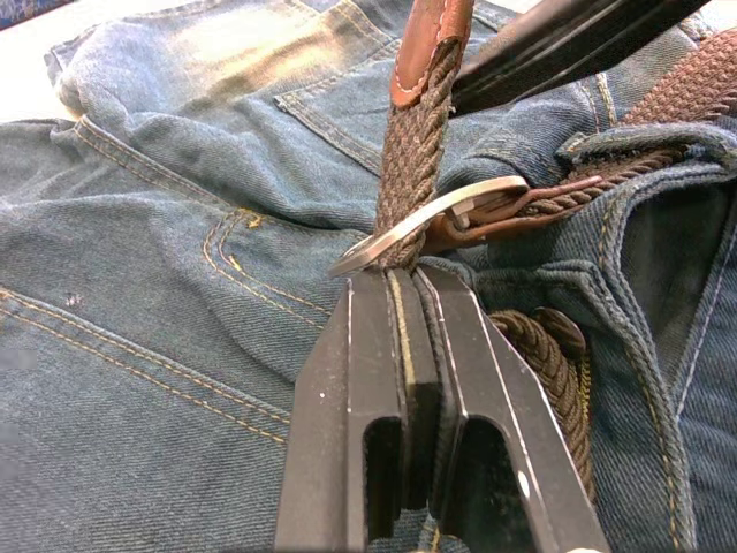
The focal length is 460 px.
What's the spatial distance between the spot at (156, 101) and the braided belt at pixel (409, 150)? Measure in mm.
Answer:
245
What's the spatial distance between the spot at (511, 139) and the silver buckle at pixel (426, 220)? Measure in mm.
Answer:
63
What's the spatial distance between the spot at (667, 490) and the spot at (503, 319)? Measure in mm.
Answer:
46
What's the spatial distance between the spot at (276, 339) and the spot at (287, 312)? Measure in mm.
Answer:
10
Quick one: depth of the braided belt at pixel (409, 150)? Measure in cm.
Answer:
9.4
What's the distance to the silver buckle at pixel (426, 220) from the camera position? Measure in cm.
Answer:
8.9
